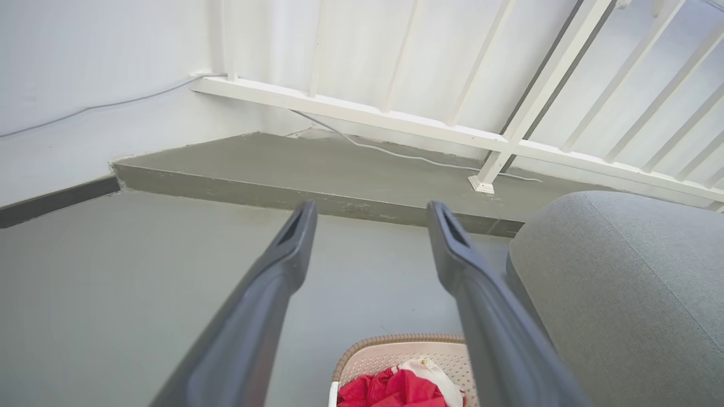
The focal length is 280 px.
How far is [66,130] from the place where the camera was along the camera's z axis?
0.502 meters

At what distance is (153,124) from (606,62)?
51.87 inches

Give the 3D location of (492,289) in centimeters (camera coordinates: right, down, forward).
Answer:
(3.2, 2.3, 6.6)

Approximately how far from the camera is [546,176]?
3.705 feet

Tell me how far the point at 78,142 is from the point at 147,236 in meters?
0.235

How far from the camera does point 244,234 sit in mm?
644

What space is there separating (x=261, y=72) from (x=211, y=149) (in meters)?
0.251

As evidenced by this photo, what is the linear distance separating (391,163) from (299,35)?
0.463 m

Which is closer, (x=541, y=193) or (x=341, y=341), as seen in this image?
(x=341, y=341)

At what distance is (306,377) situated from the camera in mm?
454

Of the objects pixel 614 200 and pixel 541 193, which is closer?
pixel 614 200

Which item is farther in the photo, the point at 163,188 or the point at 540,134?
the point at 540,134

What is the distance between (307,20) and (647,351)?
976 mm

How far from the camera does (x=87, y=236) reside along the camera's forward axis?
21.29 inches

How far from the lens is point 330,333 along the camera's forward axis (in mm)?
519

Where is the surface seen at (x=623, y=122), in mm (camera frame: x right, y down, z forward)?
(871, -238, 871)

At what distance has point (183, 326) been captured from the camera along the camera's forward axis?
18.37 inches

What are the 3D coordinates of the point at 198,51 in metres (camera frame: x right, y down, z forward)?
(-0.365, -0.322, 0.599)

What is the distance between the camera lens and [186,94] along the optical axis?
0.634 metres

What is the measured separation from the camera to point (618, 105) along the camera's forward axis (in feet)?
2.739

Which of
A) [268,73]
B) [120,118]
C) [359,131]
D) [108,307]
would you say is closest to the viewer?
[108,307]

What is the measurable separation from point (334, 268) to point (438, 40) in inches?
29.12

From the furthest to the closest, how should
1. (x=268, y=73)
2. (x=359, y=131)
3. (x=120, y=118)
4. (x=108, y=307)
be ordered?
(x=359, y=131) > (x=268, y=73) > (x=120, y=118) > (x=108, y=307)
